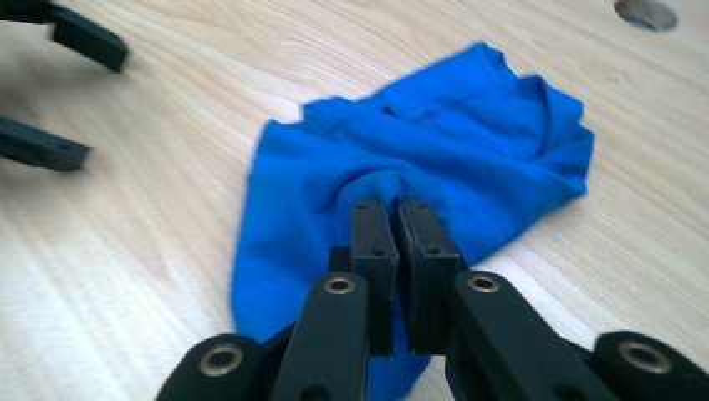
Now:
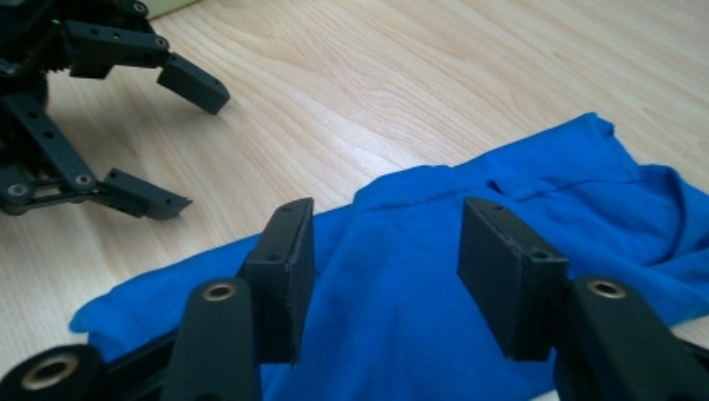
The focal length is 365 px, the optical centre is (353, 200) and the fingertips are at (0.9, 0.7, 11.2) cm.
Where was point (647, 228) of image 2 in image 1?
[522, 131]
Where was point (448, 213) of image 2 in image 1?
[349, 138]
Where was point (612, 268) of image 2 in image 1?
[495, 169]
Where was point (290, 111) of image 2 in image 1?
[197, 64]
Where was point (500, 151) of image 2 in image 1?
[400, 84]
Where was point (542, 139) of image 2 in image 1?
[436, 68]
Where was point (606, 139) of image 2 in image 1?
[493, 64]
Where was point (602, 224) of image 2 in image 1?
[485, 133]
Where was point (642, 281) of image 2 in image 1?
[521, 176]
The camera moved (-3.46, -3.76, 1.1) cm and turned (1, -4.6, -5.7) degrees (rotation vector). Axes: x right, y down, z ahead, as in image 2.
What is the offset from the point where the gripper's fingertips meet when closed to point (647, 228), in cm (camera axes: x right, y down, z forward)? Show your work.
Match in image 1: (522, 131)
Lens distortion: small
Without the rotation = (522, 131) rotated by (-1, 4.6, 5.7) degrees = (565, 154)
Parallax in x = 565 - 647 = -82 px
Pixels from centre = 565 - 353 = 212 px
Depth = (focal length · move right - pixels from centre · move ahead) / parallax = (365 · (-3.46) - 212 · 1.1) / (-82) = (-1262.9 - 233.2) / (-82) = -1496.1 / (-82) = 18.2 cm
Right of the camera = (x - centre x) · depth / focal length = (647 - 353) · 18.2 / 365 = 14.7 cm
Down from the camera = (y - centre y) · depth / focal length = (228 - 200) · 18.2 / 365 = 1.4 cm
Offset = (right, down, depth) - fingertips = (14.7, 1.4, 18.2) - (0.9, 0.7, 11.2) = (13.8, 0.7, 7.0) cm
Between the fingers? no
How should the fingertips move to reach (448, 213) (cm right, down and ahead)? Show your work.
Match in image 1: (349, 138)
Lens distortion: small
Without the rotation = (349, 138) rotated by (-1, 4.6, 5.7) degrees = (384, 146)
Parallax in y = 146 - 213 = -67 px
Pixels from centre = 146 - 200 = -54 px
Depth = (focal length · move down - pixels from centre · move ahead) / parallax = (365 · (-3.76) - (-54) · 1.1) / (-67) = (-1372.4 - (-59.4)) / (-67) = -1313 / (-67) = 19.6 cm
Right of the camera = (x - centre x) · depth / focal length = (448 - 353) · 19.6 / 365 = 5.1 cm
Down from the camera = (y - centre y) · depth / focal length = (213 - 200) · 19.6 / 365 = 0.7 cm
Offset = (right, down, depth) - fingertips = (5.1, 0.7, 19.6) - (0.9, 0.7, 11.2) = (4.2, 0.0, 8.4) cm
Between the fingers? no
